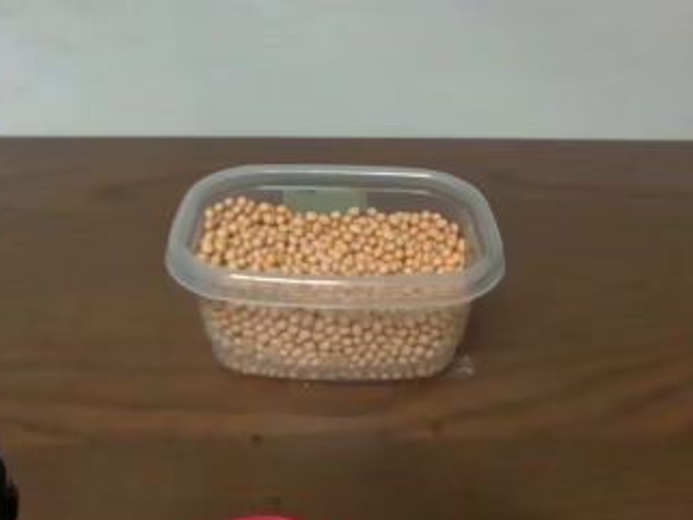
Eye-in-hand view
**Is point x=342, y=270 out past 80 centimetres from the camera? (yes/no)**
No

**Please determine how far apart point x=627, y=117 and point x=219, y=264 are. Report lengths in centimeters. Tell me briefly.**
roughly 44.4 centimetres

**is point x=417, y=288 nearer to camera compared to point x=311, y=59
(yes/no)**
Yes

